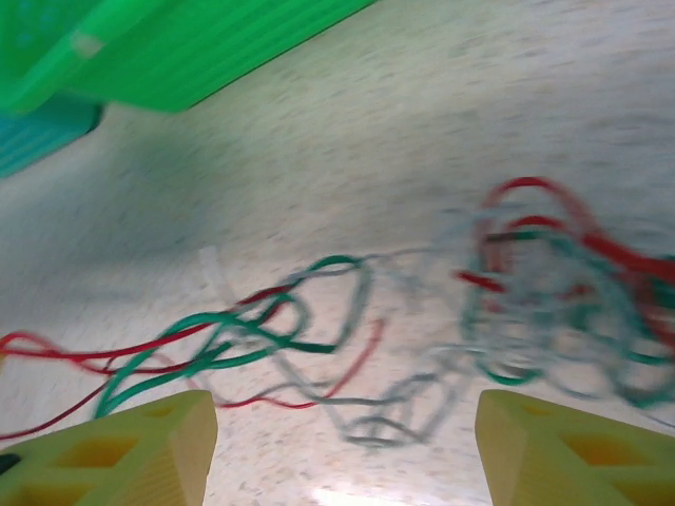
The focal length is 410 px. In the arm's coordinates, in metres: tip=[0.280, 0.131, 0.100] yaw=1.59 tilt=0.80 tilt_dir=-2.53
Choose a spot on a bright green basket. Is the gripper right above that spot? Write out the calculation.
Bright green basket: pixel (158, 55)
Going straight down, the gripper lands at: (455, 373)
Gap right in the picture ≈ -0.119 m
Gap up in the picture ≈ 0.152 m
Picture right, in the arm's axes = (cos(yaw), sin(yaw)) = (cos(1.59), sin(1.59)) = (-0.019, 1.000)
Picture up, in the arm's axes = (-sin(yaw), cos(yaw)) = (-1.000, -0.019)
Move = gap right * picture right + gap up * picture up = -0.119 * (-0.019, 1.000) + 0.152 * (-1.000, -0.019) = (-0.150, -0.122) m
Target = tip + move = (0.280, 0.131) + (-0.150, -0.122) = (0.130, 0.009) m
Distance to move = sqrt((-0.150)^2 + (-0.122)^2) = 0.193 m
Lined up (within 0.02 m)? 0.193 >= 0.02, so no
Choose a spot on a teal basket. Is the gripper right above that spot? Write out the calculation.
Teal basket: pixel (29, 137)
Going straight down, the gripper lands at: (455, 373)
Gap right in the picture ≈ -0.307 m
Gap up in the picture ≈ 0.167 m
Picture right, in the arm's axes = (cos(yaw), sin(yaw)) = (cos(1.59), sin(1.59)) = (-0.019, 1.000)
Picture up, in the arm's axes = (-sin(yaw), cos(yaw)) = (-1.000, -0.019)
Move = gap right * picture right + gap up * picture up = -0.307 * (-0.019, 1.000) + 0.167 * (-1.000, -0.019) = (-0.161, -0.310) m
Target = tip + move = (0.280, 0.131) + (-0.161, -0.310) = (0.119, -0.179) m
Distance to move = sqrt((-0.161)^2 + (-0.310)^2) = 0.349 m
Lined up (within 0.02 m)? 0.349 >= 0.02, so no
